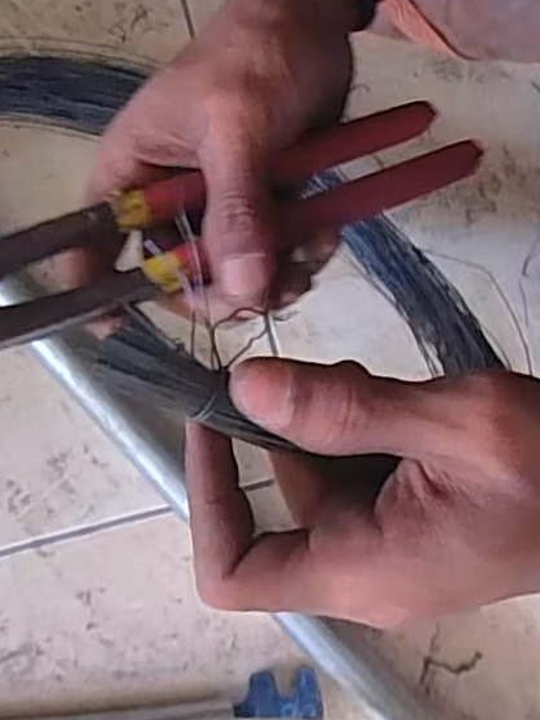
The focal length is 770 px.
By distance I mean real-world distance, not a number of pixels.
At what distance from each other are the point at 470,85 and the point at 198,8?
0.193m

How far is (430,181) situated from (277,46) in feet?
0.260

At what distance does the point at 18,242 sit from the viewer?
0.228 meters

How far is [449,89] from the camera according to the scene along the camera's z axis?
519 mm

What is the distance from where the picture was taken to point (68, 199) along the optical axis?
1.554ft

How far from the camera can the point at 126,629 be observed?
0.484 m

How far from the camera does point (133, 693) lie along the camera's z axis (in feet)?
1.584

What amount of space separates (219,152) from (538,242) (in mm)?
357

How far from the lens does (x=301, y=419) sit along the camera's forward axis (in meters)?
0.193

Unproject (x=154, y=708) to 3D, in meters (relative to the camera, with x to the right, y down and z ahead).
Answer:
(-0.069, 0.194, 0.481)

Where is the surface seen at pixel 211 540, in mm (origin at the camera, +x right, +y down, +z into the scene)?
(-15, 42, 196)

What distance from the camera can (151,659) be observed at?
0.487 metres

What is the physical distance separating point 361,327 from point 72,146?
22.2 cm

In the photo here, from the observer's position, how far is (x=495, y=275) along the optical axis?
52.0 centimetres

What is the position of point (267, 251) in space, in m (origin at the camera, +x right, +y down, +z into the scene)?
(-0.001, -0.033, 0.226)

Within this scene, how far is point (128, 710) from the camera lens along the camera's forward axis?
47.7cm
